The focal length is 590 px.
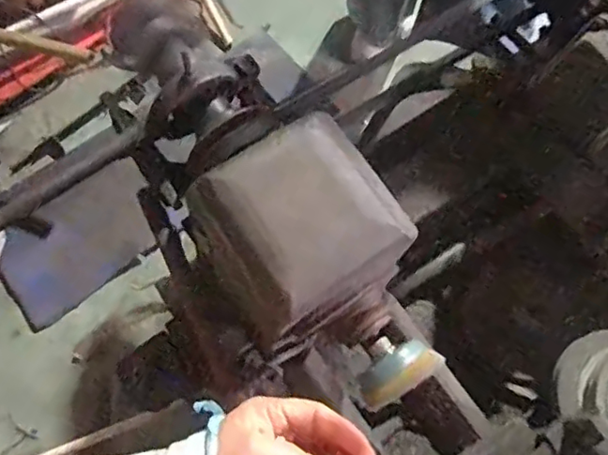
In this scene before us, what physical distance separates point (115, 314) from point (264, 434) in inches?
42.89

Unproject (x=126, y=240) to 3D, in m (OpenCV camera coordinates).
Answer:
(-0.447, 0.033, 1.445)

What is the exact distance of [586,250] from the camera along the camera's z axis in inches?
31.82

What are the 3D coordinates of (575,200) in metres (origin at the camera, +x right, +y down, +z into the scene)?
(0.349, -0.037, 0.809)

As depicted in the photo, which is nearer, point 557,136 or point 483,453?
point 483,453

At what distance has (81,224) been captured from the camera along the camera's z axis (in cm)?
141.9

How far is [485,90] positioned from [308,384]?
1.659 ft

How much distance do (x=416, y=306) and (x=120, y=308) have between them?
0.824 meters

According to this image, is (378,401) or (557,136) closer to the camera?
(378,401)

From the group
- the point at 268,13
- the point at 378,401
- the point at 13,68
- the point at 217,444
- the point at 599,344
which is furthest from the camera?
the point at 268,13

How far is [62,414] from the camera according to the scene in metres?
1.374

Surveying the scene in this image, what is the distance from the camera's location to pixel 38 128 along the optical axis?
1568mm

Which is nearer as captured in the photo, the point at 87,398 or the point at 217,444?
the point at 217,444

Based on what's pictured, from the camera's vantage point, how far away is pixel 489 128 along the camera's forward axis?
2.771 ft

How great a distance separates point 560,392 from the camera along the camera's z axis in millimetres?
728

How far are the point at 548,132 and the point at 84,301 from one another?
1090 mm

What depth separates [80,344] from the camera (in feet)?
4.489

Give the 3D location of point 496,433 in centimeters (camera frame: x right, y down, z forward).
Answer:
(18.2, 19.7, 60.0)

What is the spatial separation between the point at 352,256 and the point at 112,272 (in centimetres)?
111.0

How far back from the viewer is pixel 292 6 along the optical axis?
6.072 feet

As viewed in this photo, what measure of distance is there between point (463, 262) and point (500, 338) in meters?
0.110

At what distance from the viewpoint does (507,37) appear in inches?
32.84

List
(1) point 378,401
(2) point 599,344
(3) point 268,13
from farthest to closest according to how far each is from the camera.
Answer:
(3) point 268,13 > (2) point 599,344 > (1) point 378,401
